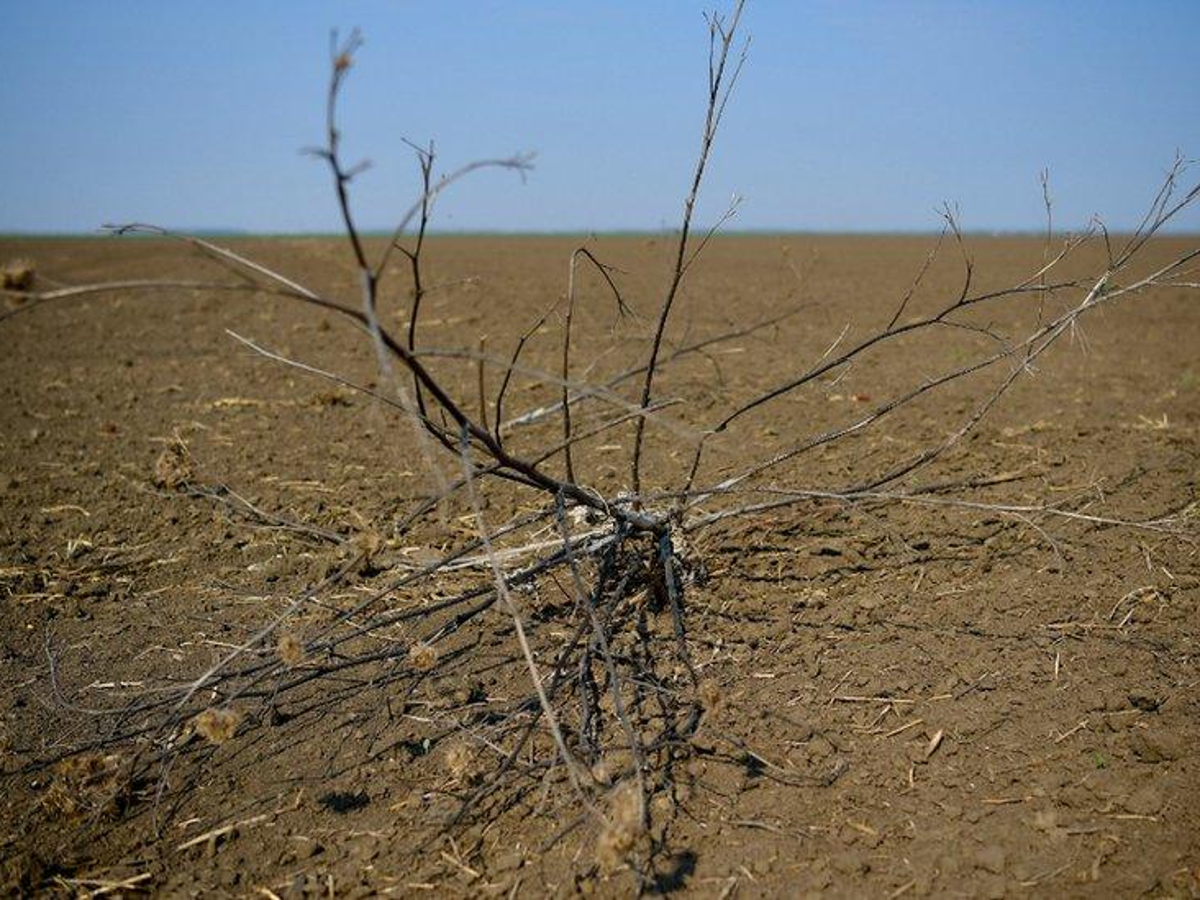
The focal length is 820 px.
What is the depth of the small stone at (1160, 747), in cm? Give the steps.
Endpoints: (1132, 741), (1189, 743)
Real size ≈ 15.2 cm
Size in pixels = √((1189 - 1132)² + (743 - 741)²) = 57 px
Distance from the camera = focal length × real size / size in pixels = 820 × 15.2 / 57 = 218.7 cm
